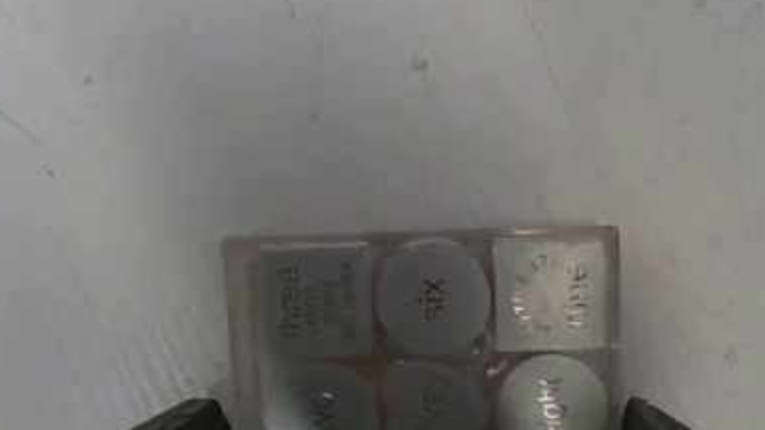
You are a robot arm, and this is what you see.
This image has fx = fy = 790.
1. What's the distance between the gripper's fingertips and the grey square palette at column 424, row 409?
roughly 0.6 in
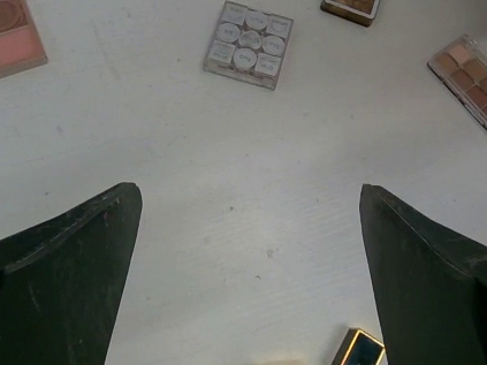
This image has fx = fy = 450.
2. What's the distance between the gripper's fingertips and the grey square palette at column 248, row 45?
roughly 10.4 in
